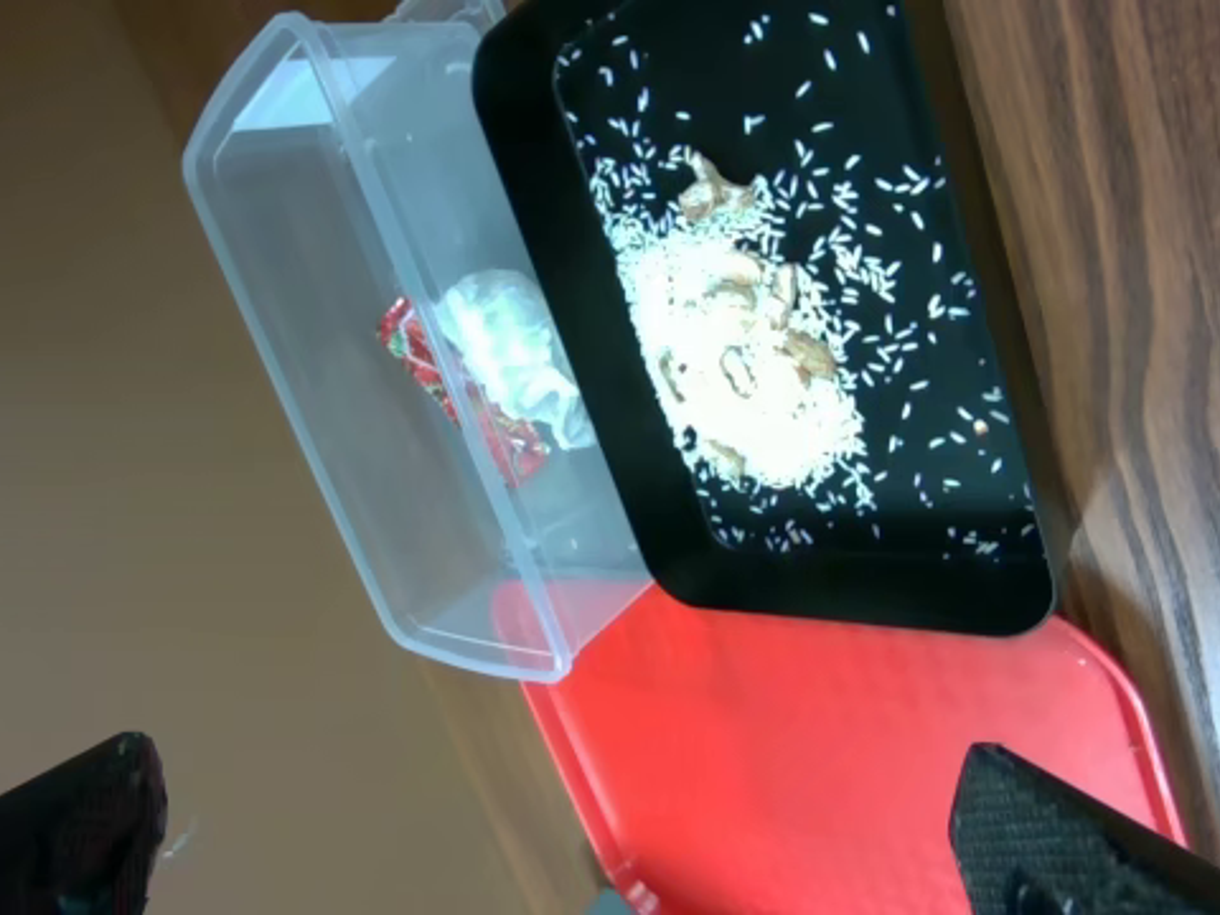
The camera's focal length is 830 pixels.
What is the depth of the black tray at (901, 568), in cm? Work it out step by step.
Actual span ≈ 17.4 cm
Opposite edges: (574, 372), (971, 262)
Span in pixels = √((971 − 574)² + (372 − 262)²) = 412 px
Depth = focal length × actual span / span in pixels = 830 × 17.4 / 412 = 35.1 cm
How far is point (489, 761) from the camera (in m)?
0.752
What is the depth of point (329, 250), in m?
0.505
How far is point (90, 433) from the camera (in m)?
0.638
